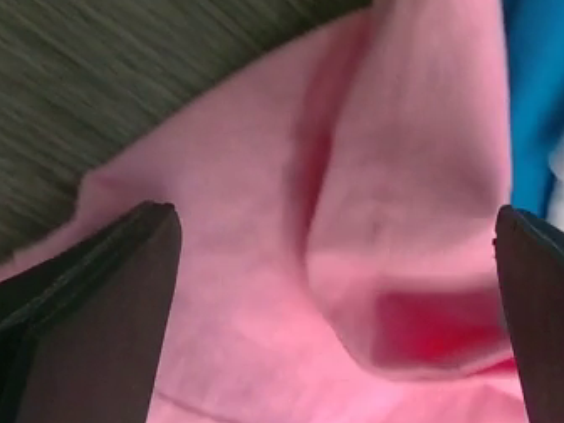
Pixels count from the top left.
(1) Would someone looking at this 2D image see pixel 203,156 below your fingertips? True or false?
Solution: false
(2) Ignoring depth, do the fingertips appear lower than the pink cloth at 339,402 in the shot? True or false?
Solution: false
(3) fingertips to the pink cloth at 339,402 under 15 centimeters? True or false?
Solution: true
